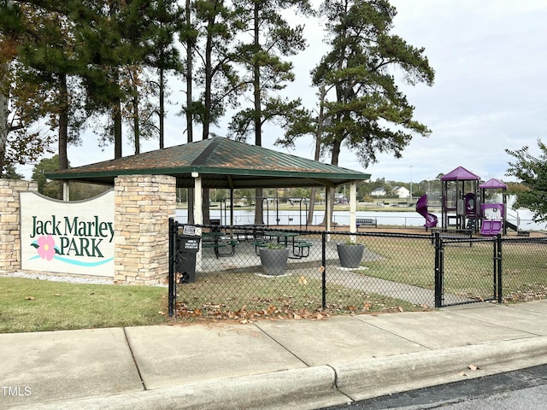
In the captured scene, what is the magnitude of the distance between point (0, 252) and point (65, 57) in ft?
25.3

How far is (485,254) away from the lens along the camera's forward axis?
14.6 meters

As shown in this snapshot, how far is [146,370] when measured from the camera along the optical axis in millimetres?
3738

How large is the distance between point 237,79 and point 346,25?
917 cm

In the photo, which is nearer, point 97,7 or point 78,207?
point 78,207

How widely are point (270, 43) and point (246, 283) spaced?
2047 cm

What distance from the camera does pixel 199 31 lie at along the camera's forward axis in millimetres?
22469

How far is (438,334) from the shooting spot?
5090 millimetres

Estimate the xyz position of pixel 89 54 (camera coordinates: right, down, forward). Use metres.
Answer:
(-6.16, -5.05, 13.72)

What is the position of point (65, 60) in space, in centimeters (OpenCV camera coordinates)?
(-687, -478, 1354)

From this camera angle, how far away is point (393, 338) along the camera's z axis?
4.86m

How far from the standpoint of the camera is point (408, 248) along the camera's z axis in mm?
17109

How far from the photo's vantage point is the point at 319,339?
4746mm

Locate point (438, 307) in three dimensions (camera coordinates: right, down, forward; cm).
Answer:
(266, 164, 658)

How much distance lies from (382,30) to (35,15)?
64.5 ft

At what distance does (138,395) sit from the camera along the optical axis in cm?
319

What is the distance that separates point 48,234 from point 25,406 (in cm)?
664

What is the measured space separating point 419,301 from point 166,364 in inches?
191

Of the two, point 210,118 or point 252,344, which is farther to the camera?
point 210,118

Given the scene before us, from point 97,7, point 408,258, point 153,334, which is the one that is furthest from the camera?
point 97,7

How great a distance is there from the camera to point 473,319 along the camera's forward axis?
5.92 m

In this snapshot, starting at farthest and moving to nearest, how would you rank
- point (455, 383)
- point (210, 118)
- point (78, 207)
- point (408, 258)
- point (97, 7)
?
1. point (210, 118)
2. point (97, 7)
3. point (408, 258)
4. point (78, 207)
5. point (455, 383)
